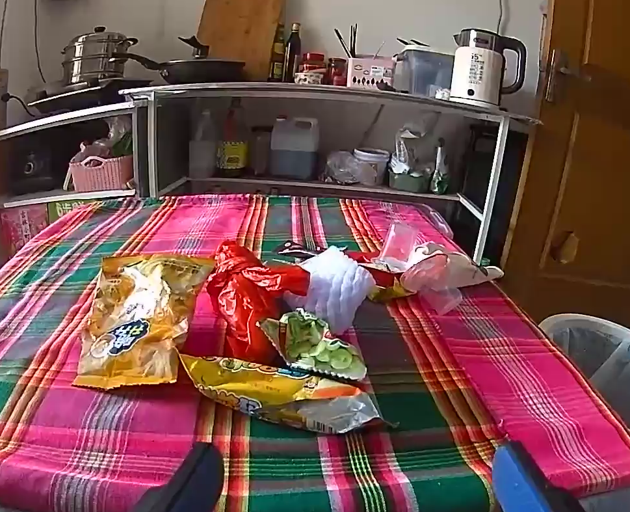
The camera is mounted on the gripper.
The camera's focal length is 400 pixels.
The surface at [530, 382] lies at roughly 239 millimeters from the camera.
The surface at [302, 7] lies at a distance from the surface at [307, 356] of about 1443 millimeters.
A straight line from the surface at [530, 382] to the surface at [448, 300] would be 108 millimeters long.
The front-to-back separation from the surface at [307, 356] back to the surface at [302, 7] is 1058 millimeters.
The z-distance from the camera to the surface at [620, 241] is 1138 millimeters.
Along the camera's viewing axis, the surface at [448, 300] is 328 millimeters out.
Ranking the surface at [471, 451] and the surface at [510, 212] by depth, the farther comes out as the surface at [510, 212].
